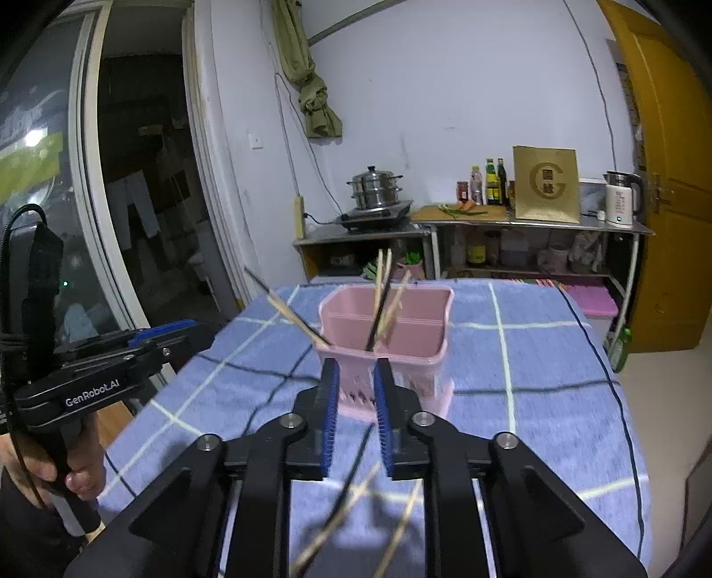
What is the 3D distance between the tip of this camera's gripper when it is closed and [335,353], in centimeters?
16.2

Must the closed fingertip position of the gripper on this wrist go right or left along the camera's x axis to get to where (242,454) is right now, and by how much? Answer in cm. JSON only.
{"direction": "left", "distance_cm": 3.4}

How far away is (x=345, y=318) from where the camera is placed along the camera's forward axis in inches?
12.76

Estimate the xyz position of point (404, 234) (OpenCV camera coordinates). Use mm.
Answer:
(225, -283, 1182)

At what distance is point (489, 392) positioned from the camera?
1.014ft

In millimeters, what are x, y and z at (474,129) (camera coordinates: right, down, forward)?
(673, -941, 1203)

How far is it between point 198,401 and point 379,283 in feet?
1.205

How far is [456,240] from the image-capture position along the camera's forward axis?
141.8 cm

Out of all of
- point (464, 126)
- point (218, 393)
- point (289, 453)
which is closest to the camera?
point (289, 453)

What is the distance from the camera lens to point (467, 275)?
4.949 ft

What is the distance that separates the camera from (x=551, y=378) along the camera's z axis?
0.291m

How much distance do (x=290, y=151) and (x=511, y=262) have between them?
4.527 ft

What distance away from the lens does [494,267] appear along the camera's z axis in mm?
1368

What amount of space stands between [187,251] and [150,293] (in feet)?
2.308

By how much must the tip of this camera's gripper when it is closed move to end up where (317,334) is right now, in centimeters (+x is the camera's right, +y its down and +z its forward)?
(-4.3, 0.4, 18.3)

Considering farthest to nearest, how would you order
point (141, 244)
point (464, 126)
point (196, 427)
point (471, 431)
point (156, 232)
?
point (141, 244) > point (156, 232) > point (464, 126) > point (196, 427) > point (471, 431)

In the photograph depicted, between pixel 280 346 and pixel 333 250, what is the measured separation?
1.120 meters

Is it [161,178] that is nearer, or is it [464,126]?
[464,126]

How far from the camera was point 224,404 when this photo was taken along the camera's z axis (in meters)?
0.382

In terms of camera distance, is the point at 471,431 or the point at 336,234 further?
the point at 336,234

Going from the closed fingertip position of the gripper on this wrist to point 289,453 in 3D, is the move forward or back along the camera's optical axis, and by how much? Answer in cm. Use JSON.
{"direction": "back", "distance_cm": 6.2}

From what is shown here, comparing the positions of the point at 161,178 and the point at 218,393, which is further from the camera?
the point at 161,178

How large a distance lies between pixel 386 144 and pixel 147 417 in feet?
5.583

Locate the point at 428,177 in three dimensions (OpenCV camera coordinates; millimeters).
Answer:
(441, -714, 1456)

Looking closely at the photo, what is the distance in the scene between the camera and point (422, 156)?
1.418m

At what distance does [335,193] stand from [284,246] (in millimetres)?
610

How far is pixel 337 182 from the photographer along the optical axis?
171.9cm
